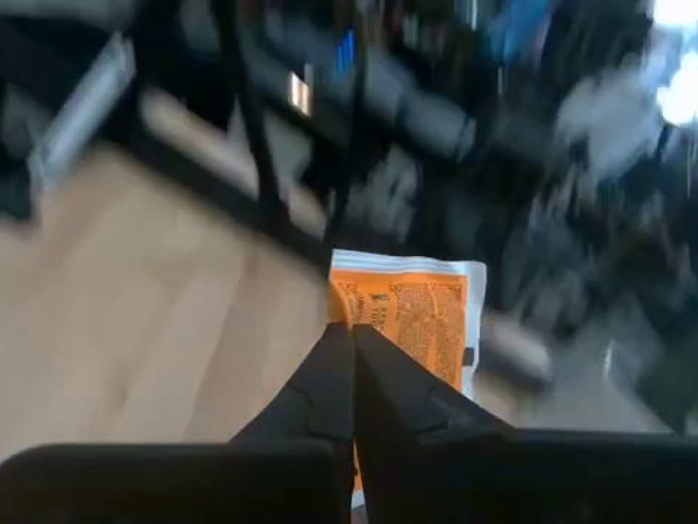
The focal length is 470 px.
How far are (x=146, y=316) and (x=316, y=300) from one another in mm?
211

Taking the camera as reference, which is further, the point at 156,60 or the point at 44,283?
the point at 156,60

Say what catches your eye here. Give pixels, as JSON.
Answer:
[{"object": "orange tea sachet", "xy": [404, 312]}]

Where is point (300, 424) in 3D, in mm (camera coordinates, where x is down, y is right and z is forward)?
(21, -7, 62)

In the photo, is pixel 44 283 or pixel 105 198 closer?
pixel 44 283

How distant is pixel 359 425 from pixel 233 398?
30.2 centimetres

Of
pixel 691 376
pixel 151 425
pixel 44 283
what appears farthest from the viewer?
pixel 691 376

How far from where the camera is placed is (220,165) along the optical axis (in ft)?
1.91

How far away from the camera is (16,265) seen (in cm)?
32.1

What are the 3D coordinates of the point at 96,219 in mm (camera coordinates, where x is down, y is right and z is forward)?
(-39, -228, 406)

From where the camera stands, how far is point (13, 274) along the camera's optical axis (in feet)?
1.03

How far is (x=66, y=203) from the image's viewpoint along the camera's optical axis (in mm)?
395

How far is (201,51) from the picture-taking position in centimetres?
46.0

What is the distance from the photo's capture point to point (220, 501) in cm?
3.5

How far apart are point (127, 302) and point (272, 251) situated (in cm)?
21.5

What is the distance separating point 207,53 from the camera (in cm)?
46.0

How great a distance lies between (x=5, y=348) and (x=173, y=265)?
169mm

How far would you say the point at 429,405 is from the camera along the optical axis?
0.07 meters
